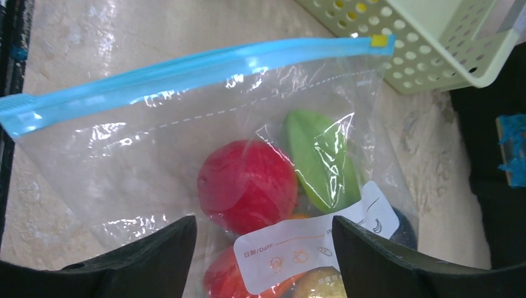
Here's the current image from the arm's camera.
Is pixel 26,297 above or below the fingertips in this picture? below
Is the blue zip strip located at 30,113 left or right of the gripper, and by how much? left by 9.5 cm
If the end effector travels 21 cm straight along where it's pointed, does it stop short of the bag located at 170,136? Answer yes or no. no
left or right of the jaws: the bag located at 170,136 left
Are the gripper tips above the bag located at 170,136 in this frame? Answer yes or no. no
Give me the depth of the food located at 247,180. 17.7 cm
